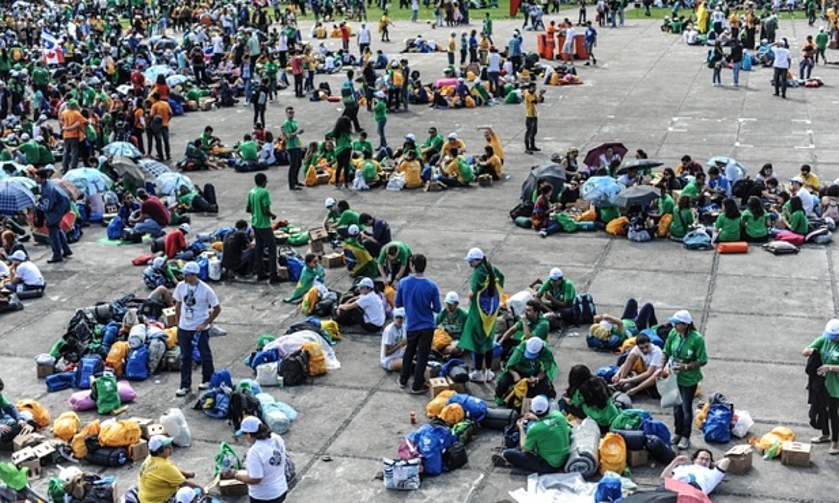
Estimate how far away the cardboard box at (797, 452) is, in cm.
1215.6
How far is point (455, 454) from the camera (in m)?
12.383
